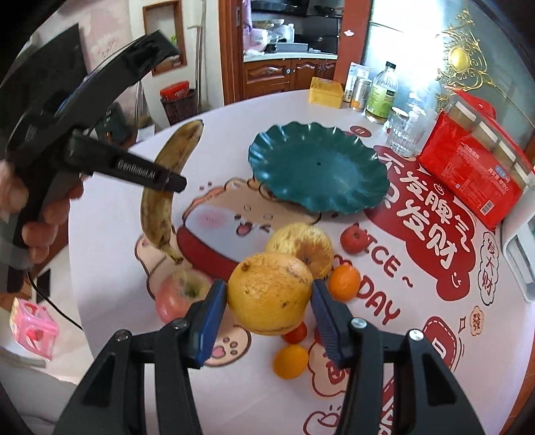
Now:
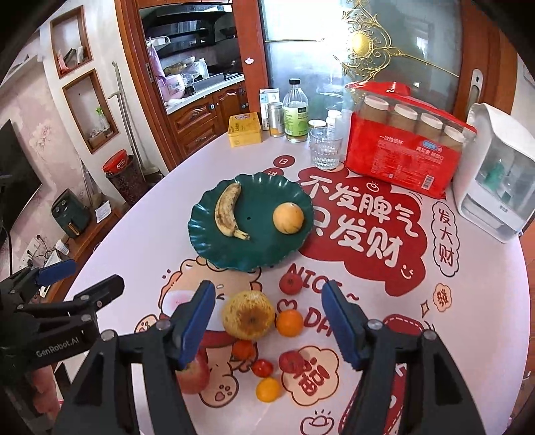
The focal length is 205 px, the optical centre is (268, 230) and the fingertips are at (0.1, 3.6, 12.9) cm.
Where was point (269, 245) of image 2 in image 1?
[337, 195]
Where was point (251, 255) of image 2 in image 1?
[316, 196]
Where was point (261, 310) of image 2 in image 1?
[324, 251]
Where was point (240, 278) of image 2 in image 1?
[295, 215]
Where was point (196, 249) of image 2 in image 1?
[254, 170]
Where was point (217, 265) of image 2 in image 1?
[275, 193]
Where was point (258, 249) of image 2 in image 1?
[324, 194]
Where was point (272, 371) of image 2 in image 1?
[303, 339]
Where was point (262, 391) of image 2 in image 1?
[281, 362]
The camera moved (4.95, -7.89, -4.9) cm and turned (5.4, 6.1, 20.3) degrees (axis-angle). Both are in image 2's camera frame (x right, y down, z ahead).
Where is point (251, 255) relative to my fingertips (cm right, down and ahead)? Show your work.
In image 1: (316, 196)
Lens distortion: small
With the camera's turn undone = (316, 196) rotated by (-5.4, -6.1, -20.3) degrees = (282, 205)
Disparity in y = 205 - 255 = -50 px
Pixels from centre = 205 - 230 = -25 px
Depth = (focal length × move down - pixels from centre × move ahead) / disparity = (205 × (-7.89) - (-25) × (-4.9)) / (-50) = (-1617.45 - 122.5) / (-50) = -1739.95 / (-50) = 34.8 cm
Right of the camera = (x - centre x) × depth / focal length = (251 - 268) × 34.8 / 205 = -2.9 cm
Down from the camera = (y - centre y) × depth / focal length = (255 - 230) × 34.8 / 205 = 4.2 cm
From the fingertips = (right, down, depth) - fingertips = (-2.9, 4.2, 34.8) - (0.1, 3.6, 12.9) = (-3.0, 0.6, 21.9) cm
Is that point where the fingertips would close? no
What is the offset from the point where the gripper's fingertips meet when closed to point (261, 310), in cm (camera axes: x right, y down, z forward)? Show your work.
In image 1: (324, 251)
Lens distortion: too large to triangulate
Depth ≈ 24.4 cm
Right of the camera ≈ -0.8 cm
Down from the camera ≈ 10.1 cm
From the fingertips = (right, down, depth) - fingertips = (-0.8, 10.1, 24.4) - (0.1, 3.6, 12.9) = (-0.9, 6.5, 11.5) cm
Is that point where the fingertips would close? no
